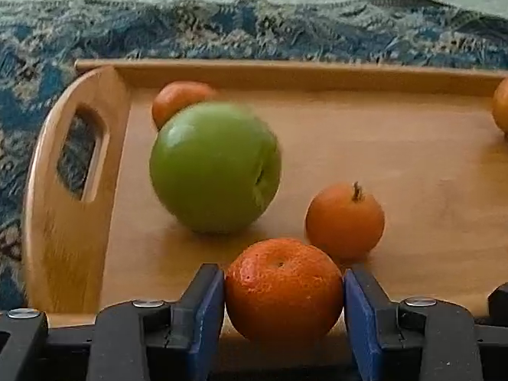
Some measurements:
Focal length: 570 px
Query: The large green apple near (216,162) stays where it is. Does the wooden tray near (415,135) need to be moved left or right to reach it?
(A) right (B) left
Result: B
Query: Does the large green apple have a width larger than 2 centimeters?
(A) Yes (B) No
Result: A
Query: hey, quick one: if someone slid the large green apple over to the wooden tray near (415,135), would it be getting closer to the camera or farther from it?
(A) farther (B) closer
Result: A
